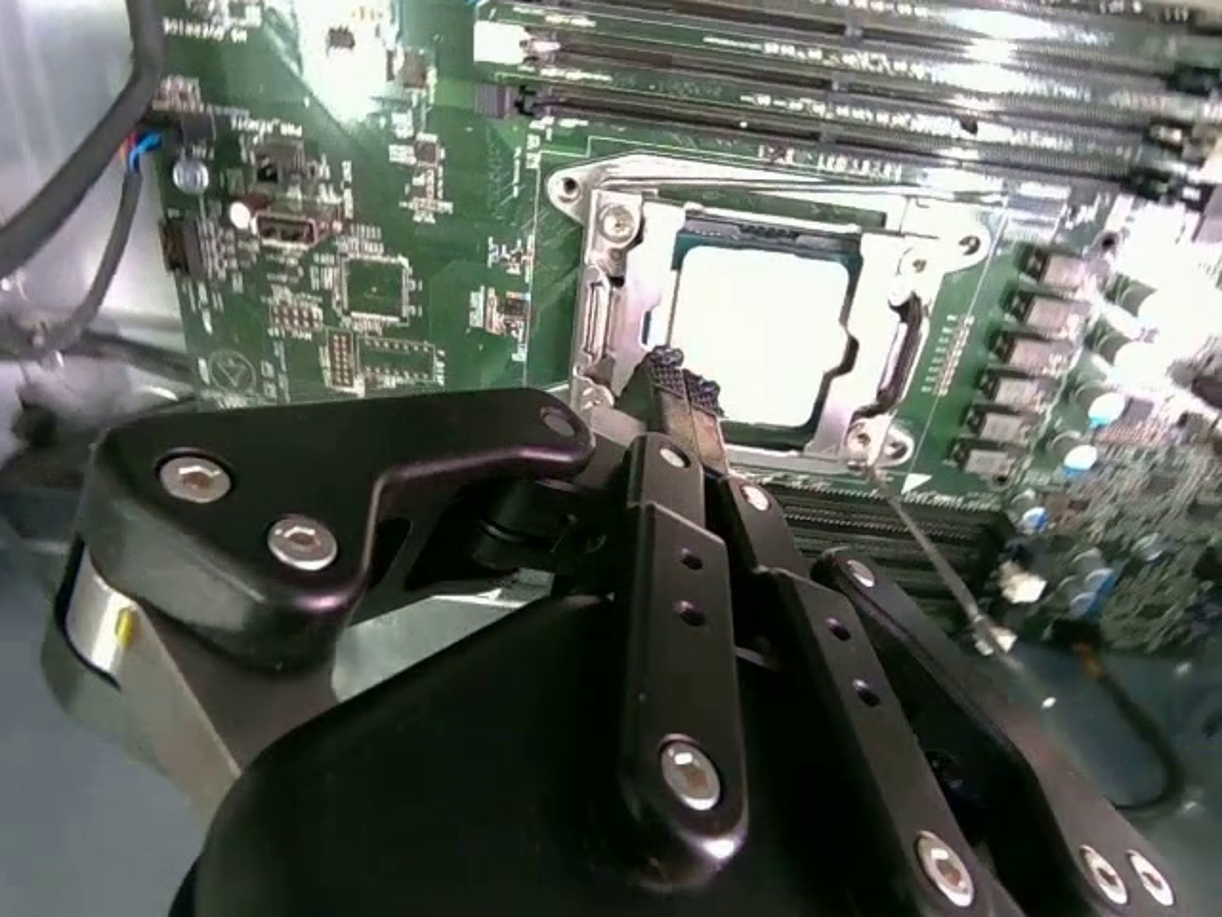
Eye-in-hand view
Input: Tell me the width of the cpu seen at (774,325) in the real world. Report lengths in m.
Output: 0.041m.
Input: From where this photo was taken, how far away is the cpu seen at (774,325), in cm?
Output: 17.9cm.
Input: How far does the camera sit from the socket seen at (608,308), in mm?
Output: 182mm.
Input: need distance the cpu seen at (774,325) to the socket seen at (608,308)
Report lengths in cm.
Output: 3.9cm.
